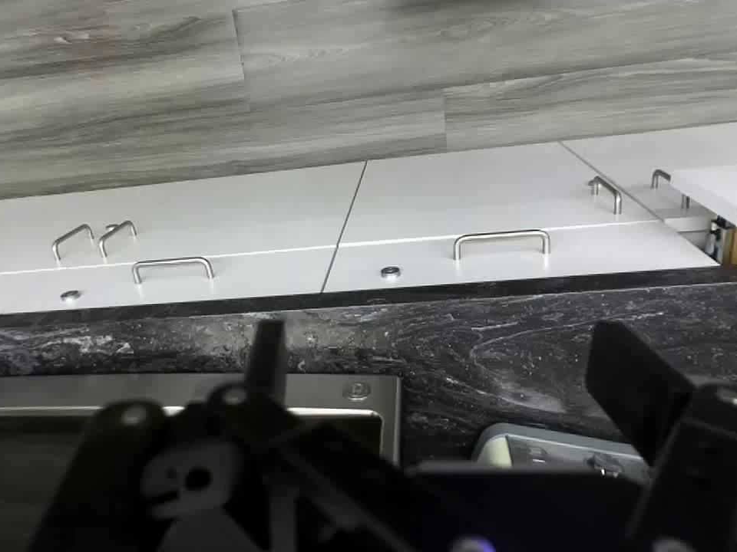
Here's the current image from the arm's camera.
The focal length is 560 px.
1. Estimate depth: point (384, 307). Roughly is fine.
59 centimeters
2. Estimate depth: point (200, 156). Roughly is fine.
148 centimeters
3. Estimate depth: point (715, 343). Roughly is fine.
59 centimeters
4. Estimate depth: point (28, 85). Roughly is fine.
144 centimeters
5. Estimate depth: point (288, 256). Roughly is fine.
78 centimeters
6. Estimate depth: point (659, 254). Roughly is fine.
65 centimeters
